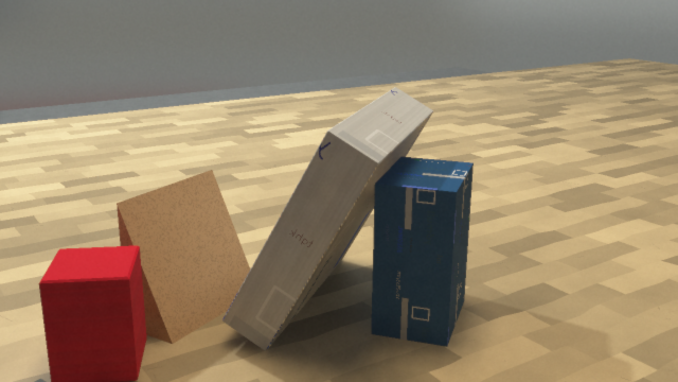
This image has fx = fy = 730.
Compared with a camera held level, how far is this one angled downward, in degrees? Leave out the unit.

17

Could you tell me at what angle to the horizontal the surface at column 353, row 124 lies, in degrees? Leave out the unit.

28

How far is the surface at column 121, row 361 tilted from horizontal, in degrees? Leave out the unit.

90

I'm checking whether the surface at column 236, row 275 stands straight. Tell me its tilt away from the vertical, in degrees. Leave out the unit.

25

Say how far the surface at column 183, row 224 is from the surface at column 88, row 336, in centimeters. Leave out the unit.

10

